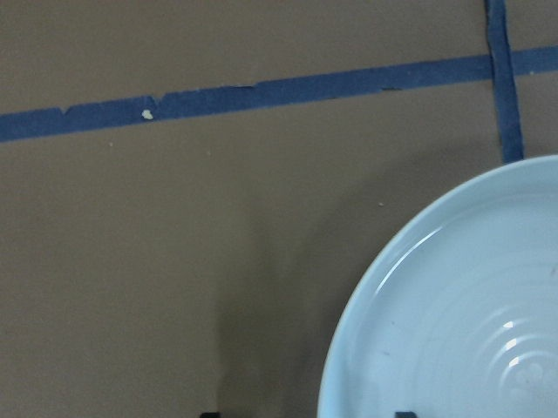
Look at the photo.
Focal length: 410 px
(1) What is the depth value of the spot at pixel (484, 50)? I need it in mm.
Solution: Maybe 160 millimeters.
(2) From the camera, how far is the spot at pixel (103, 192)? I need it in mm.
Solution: It's roughly 146 millimeters from the lens.
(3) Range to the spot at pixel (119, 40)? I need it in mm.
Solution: Its depth is about 146 millimeters.
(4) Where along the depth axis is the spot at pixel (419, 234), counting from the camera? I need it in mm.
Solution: It's 154 millimeters away.
